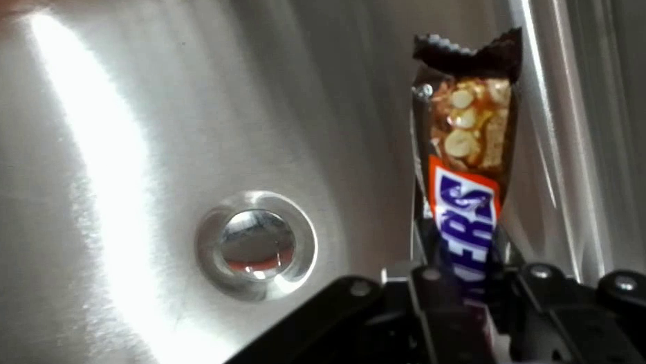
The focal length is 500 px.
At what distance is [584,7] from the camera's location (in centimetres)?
22.0

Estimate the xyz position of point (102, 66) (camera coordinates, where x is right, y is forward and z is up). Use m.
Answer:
(-0.108, 0.261, 0.056)

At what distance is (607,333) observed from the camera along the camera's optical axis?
3.53 inches

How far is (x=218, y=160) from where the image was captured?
27.6cm

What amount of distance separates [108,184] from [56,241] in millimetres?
44

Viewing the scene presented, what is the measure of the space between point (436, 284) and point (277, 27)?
0.179 metres

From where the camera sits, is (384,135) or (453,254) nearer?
(453,254)

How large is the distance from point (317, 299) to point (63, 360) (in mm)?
252

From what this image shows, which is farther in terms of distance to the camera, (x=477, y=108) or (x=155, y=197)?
(x=155, y=197)

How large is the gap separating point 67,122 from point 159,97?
0.048 metres

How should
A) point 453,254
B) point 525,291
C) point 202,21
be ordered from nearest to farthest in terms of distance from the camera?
point 525,291 < point 453,254 < point 202,21

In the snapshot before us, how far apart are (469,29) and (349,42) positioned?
6.0 centimetres

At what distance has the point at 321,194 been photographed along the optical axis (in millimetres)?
283

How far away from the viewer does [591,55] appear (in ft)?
0.740

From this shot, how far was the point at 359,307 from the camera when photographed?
0.367 ft

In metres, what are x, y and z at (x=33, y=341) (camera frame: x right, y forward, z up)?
(-0.164, 0.300, -0.091)

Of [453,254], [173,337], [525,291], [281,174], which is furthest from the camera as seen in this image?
[173,337]

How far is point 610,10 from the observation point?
0.694 ft

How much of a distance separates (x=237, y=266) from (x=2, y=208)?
124mm

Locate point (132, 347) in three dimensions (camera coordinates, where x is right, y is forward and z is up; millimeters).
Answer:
(-111, 305, -97)

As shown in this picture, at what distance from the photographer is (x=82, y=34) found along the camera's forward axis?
256 millimetres

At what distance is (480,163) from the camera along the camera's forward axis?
0.136 m

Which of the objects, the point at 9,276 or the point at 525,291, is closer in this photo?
the point at 525,291
